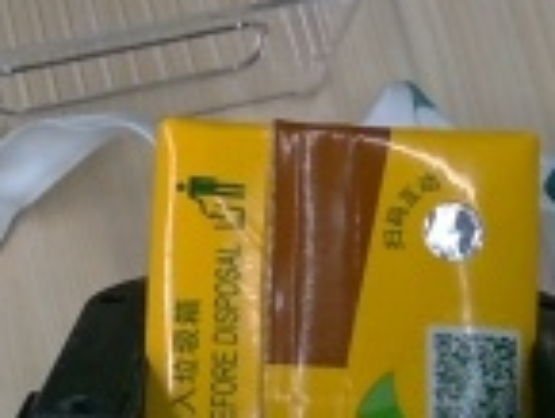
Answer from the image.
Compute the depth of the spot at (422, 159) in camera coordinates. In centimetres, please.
About 7.4 centimetres

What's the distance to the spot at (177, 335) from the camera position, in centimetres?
About 7.0 centimetres

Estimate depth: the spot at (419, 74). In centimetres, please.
About 32.9 centimetres

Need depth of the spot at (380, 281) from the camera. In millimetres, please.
About 72 millimetres

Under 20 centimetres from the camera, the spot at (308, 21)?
Nope

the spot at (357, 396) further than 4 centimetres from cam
Yep

